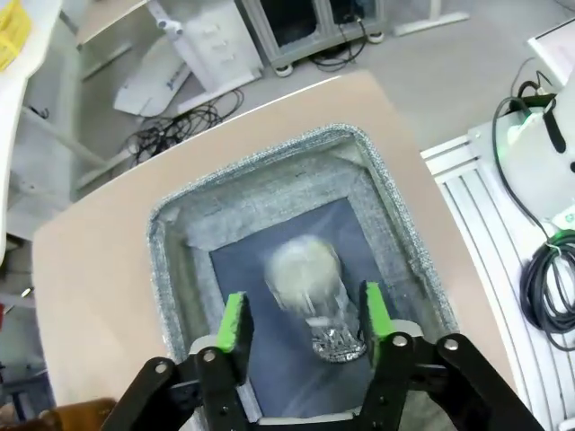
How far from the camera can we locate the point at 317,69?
1.447m

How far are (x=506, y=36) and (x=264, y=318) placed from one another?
191.3 cm

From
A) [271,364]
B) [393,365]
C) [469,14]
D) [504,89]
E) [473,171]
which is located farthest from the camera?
[469,14]

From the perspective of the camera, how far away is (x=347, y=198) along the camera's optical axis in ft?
1.058

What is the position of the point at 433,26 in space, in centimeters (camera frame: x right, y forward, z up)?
(77.5, 139.7, 103.1)

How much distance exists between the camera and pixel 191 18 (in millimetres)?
1086

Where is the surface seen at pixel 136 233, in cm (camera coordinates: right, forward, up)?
(-19.3, 38.4, -1.6)

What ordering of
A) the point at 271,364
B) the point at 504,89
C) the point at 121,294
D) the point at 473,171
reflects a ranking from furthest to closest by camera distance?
the point at 504,89
the point at 473,171
the point at 121,294
the point at 271,364

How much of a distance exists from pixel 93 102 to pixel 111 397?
77.49 inches

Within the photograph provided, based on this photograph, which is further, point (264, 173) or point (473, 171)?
point (473, 171)

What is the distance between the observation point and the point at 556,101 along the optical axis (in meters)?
0.272

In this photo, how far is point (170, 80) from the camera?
1496mm

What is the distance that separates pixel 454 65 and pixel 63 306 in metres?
1.697

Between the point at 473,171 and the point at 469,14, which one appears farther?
the point at 469,14

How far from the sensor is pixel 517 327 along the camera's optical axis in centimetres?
36.9

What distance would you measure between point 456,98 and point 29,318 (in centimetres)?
249.0

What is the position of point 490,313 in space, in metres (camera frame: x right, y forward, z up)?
(0.200, 0.270, -0.093)

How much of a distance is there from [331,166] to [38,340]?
1882mm

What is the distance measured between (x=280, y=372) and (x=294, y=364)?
16mm

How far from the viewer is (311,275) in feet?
0.682

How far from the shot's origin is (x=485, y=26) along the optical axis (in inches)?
52.52

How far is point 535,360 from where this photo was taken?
346mm

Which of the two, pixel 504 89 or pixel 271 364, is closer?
pixel 271 364
